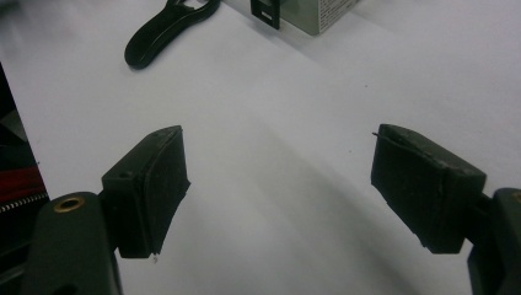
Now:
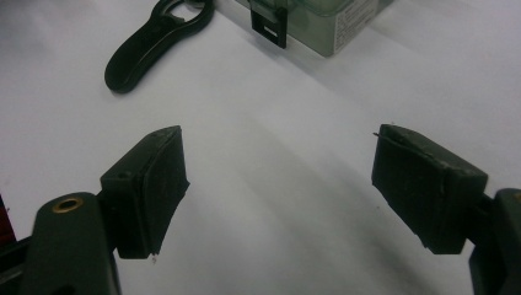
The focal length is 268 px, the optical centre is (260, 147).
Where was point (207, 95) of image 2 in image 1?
[211, 69]
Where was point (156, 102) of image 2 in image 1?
[167, 76]
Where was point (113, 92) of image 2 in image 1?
[131, 68]
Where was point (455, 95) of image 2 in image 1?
[420, 64]
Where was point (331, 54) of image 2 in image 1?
[317, 33]
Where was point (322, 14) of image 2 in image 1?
out of view
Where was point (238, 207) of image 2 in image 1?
[234, 155]
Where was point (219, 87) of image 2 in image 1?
[221, 63]
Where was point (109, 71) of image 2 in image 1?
[128, 51]
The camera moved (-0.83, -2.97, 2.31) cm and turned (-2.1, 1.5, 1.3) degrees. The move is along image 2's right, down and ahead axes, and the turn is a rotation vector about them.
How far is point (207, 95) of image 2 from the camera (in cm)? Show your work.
In image 1: (211, 69)
Lens distortion: small
With the camera's turn undone = (211, 69) rotated by (2.1, -1.5, -1.3) degrees = (201, 59)
Shift in y = 59 − 95 = -36 px
Pixels from centre = 59 − 147 = -88 px
Depth = (focal length × move down − pixels from centre × move ahead) ÷ shift = (268 × (-2.97) − (-88) × 2.31) ÷ (-36) = (-795.96 − (-203.28)) ÷ (-36) = -592.68 ÷ (-36) = 16.5 cm
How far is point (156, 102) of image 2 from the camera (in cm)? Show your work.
In image 1: (167, 76)
Lens distortion: small
With the camera's turn undone = (167, 76) rotated by (2.1, -1.5, -1.3) degrees = (156, 67)
Shift in y = 67 − 102 = -35 px
Pixels from centre = 67 − 147 = -80 px
Depth = (focal length × move down − pixels from centre × move ahead) ÷ shift = (268 × (-2.97) − (-80) × 2.31) ÷ (-35) = (-795.96 − (-184.8)) ÷ (-35) = -611.16 ÷ (-35) = 17.5 cm
